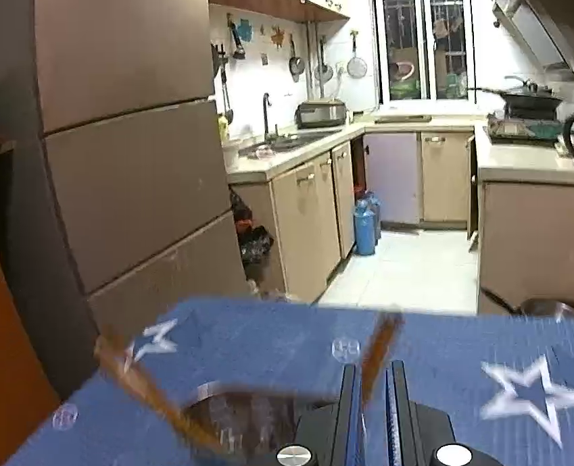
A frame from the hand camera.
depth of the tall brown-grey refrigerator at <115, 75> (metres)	0.85
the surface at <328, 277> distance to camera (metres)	2.43
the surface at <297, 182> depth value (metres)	1.87
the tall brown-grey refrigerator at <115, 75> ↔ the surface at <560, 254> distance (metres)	1.49
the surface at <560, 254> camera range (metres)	1.25
